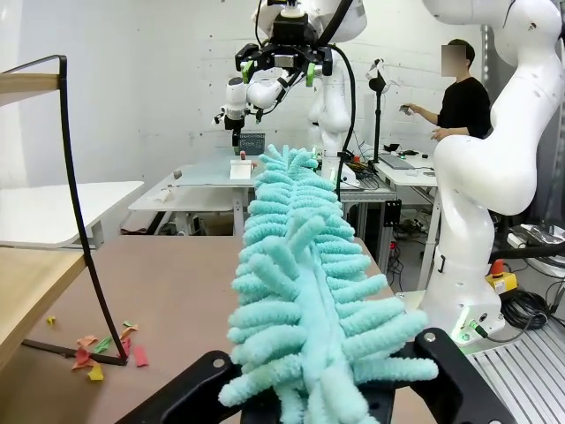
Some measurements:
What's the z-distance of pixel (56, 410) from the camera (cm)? ~25.2 centimeters
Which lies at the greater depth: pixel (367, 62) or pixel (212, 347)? pixel (367, 62)
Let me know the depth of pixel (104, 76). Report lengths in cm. ~208.2 centimeters
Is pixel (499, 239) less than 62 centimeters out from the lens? no
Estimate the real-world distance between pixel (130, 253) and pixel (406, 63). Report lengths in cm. ~336.7 centimeters
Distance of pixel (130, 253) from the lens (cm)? ~62.6 centimeters
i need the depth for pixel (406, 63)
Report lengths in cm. ~299.4 centimeters
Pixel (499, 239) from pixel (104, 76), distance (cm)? ~268.9 centimeters
